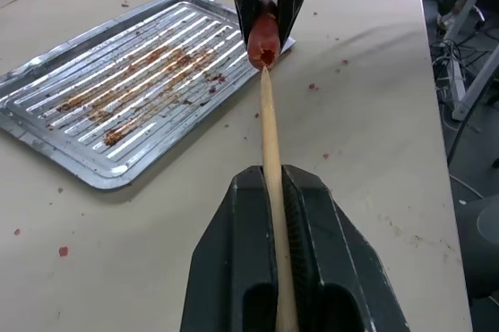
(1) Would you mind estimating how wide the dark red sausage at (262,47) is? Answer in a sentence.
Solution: The dark red sausage at (262,47) has a width of 0.015 m.
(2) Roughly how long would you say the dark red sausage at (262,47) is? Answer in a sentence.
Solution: The length of the dark red sausage at (262,47) is about 0.025 m.
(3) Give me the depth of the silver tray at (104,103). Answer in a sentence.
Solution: The silver tray at (104,103) lies at roughly 0.249 m from the camera.
